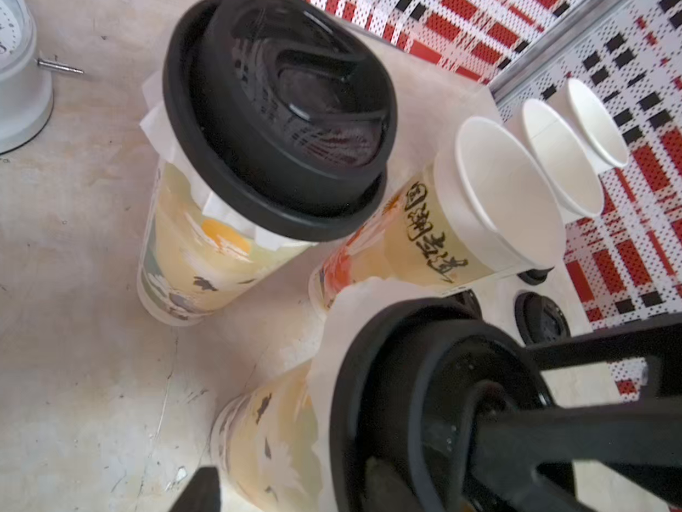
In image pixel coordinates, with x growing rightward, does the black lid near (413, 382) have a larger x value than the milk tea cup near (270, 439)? Yes
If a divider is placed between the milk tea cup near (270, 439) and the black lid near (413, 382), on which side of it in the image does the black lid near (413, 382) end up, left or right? Right
